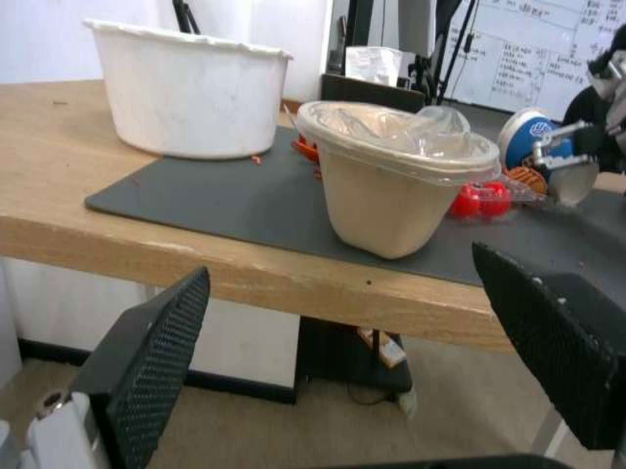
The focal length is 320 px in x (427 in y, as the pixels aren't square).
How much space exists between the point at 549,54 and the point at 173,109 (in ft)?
9.716

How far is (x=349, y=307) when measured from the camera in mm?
193

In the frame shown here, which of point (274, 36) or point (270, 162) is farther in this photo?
point (274, 36)

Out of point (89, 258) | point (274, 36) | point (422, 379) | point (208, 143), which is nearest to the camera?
point (89, 258)

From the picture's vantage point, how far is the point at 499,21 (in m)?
2.297

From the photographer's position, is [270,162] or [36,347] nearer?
[270,162]

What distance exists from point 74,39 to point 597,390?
1.018 m

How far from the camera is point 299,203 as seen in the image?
0.919 feet

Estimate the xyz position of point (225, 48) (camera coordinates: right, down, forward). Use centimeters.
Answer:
(-8.0, -13.0, 29.2)

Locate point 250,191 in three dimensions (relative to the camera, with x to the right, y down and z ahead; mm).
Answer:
(-54, -30, 283)

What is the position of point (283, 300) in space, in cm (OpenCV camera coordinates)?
(-1.7, 2.9, 19.5)

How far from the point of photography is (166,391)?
0.087m

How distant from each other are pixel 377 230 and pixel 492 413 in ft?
4.302

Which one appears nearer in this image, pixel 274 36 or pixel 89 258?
pixel 89 258

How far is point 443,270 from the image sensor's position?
0.722 feet

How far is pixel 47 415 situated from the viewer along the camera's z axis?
6.3cm

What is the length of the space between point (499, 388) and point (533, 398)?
138 mm

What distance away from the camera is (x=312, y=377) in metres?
1.180

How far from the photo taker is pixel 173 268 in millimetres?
195

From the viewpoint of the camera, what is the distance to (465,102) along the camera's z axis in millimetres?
2475

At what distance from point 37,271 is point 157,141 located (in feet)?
3.333

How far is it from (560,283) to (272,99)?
12.84 inches

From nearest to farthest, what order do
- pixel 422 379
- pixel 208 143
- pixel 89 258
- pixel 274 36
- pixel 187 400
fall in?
pixel 89 258 → pixel 208 143 → pixel 274 36 → pixel 187 400 → pixel 422 379
